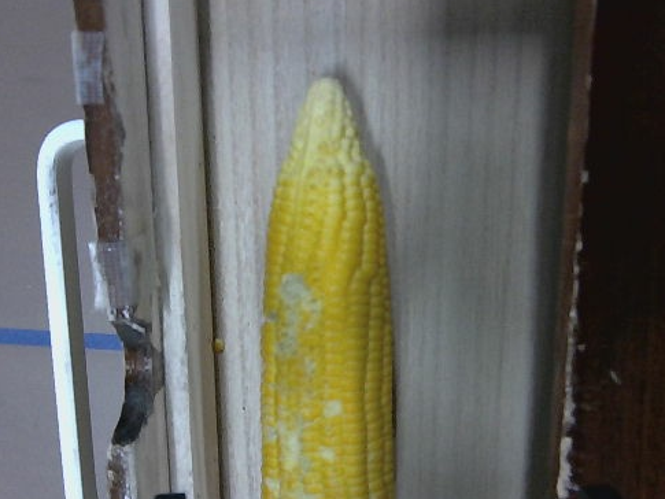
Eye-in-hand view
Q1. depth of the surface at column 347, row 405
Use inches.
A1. Approx. 6.5 inches

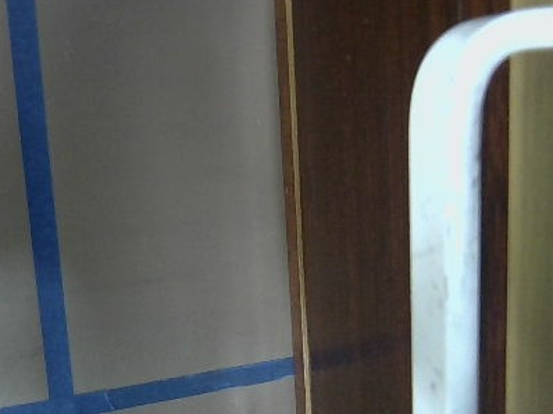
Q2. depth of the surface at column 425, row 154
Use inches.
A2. Approx. 5.0 inches

